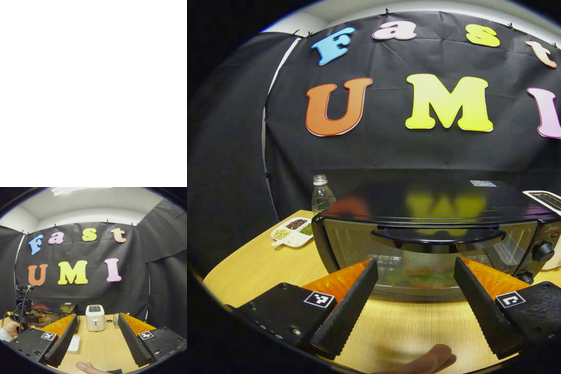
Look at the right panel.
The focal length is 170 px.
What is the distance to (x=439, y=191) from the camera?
0.23m

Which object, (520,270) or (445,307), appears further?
(445,307)

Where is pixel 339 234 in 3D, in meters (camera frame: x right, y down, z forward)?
(-0.040, 0.059, 0.176)

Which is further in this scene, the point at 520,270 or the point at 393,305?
the point at 393,305

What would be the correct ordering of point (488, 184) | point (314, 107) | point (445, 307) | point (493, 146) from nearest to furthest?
1. point (445, 307)
2. point (488, 184)
3. point (493, 146)
4. point (314, 107)

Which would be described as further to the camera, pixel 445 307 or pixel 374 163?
pixel 374 163

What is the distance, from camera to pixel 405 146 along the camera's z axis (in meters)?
0.54

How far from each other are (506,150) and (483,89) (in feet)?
0.94

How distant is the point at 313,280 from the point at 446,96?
718mm

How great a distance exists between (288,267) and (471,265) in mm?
375

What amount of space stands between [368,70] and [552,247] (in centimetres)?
81.4

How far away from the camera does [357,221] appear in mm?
164

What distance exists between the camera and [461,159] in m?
0.49

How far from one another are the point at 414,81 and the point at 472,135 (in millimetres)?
327

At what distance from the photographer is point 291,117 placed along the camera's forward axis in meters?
0.64

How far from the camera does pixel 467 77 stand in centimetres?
43.4

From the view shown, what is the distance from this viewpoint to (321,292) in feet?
0.26

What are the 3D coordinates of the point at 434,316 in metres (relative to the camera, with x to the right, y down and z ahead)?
(0.072, 0.224, 0.165)

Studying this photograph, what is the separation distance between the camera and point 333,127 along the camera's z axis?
1.978 ft

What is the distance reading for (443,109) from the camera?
48.0cm

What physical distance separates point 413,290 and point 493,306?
0.545 ft

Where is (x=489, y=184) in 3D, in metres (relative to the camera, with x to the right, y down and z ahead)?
(0.214, -0.008, 0.256)

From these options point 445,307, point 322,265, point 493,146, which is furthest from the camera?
point 493,146
